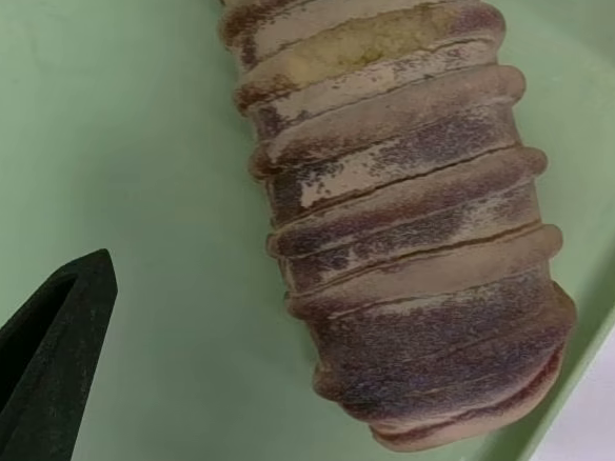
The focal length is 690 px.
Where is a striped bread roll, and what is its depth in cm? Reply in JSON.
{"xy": [415, 244], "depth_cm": 15.1}
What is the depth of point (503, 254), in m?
0.151
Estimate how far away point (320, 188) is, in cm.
15.4
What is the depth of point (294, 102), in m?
0.152
